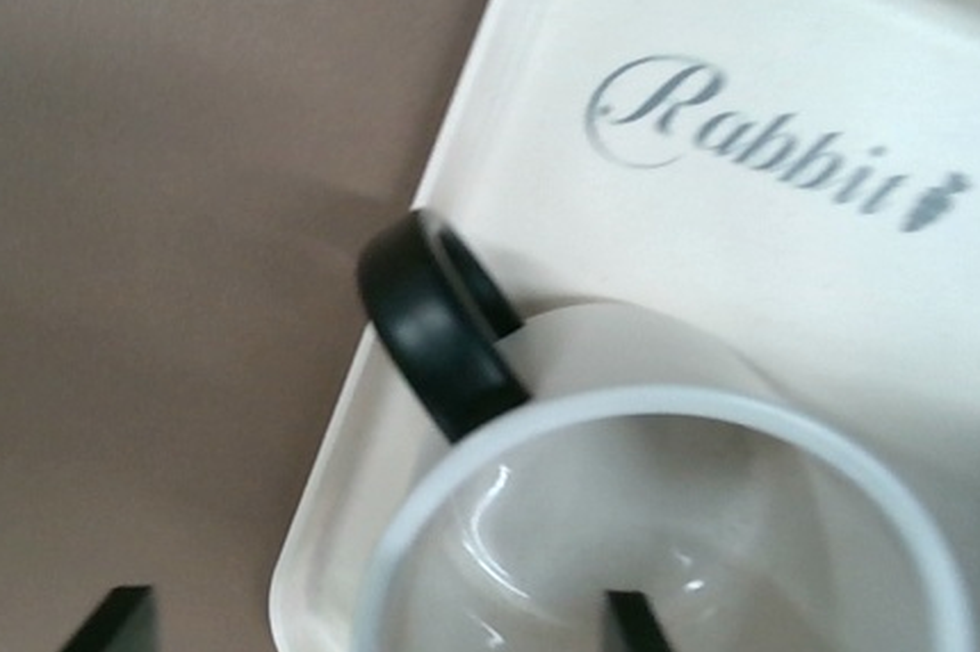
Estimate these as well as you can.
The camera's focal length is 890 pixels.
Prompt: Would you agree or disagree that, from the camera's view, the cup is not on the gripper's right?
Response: Disagree.

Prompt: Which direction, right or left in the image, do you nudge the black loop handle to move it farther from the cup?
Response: Left.

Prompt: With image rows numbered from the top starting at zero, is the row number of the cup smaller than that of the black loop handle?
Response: No.

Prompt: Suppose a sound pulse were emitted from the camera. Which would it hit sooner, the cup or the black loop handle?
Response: The black loop handle.

